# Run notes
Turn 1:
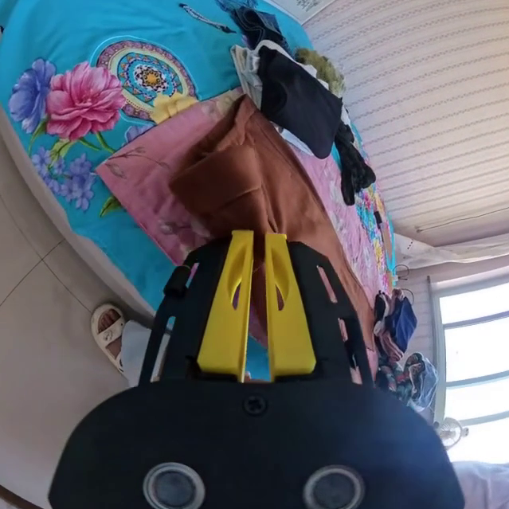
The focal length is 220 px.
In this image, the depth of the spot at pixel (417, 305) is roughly 2201 mm.
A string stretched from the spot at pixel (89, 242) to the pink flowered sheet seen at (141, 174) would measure 142 mm.
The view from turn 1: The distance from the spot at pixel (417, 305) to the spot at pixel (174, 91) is 2934 mm.
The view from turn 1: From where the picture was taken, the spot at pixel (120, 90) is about 260 mm away.
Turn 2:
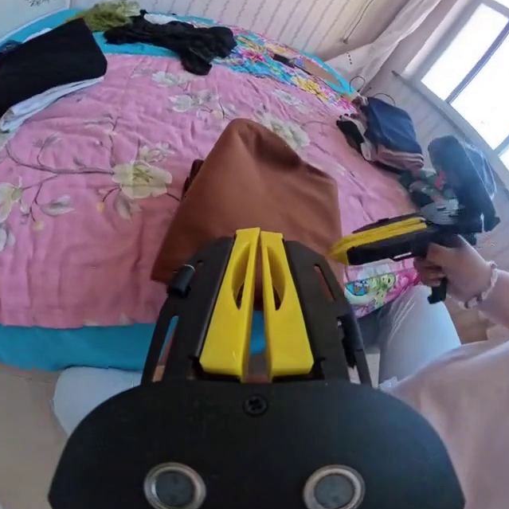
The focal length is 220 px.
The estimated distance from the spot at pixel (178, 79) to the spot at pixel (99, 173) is 489 mm.
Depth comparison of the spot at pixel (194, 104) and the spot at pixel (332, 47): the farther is the spot at pixel (332, 47).
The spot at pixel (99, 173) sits 330 mm from the camera.
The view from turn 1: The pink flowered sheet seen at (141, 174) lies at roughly 288 mm from the camera.
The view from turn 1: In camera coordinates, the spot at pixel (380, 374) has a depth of 1044 mm.
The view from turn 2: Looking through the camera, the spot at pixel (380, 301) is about 559 mm away.
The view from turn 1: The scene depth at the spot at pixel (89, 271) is 687 mm.
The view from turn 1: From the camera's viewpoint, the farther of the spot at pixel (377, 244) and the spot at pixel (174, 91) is the spot at pixel (377, 244).
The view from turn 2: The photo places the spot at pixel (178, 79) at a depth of 567 mm.
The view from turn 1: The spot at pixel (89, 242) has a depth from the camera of 304 mm.
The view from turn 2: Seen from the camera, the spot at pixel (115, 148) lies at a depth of 361 mm.
